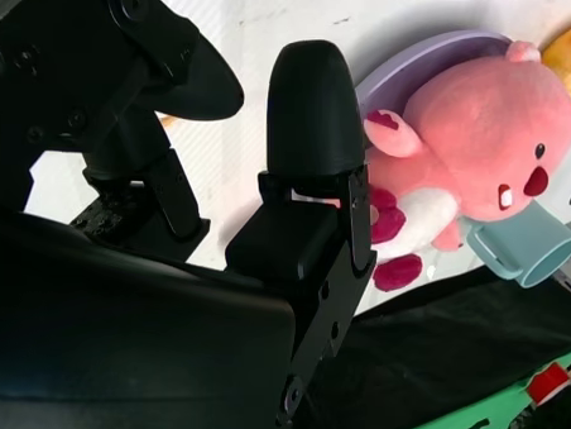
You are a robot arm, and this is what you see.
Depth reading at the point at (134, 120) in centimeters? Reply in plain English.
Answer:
Approximately 11.5 centimeters.
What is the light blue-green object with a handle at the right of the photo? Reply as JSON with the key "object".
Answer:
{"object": "cup"}
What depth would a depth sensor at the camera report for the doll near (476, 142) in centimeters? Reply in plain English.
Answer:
The depth is 29.8 centimeters.
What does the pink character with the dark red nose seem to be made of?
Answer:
It seems to be made of soft plush fabric.
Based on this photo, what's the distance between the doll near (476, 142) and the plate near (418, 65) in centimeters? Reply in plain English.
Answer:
Best guess: 6.3 centimeters.
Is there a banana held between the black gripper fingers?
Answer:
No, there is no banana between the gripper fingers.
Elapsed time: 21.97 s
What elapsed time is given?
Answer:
The elapsed time given is 21.97 s.
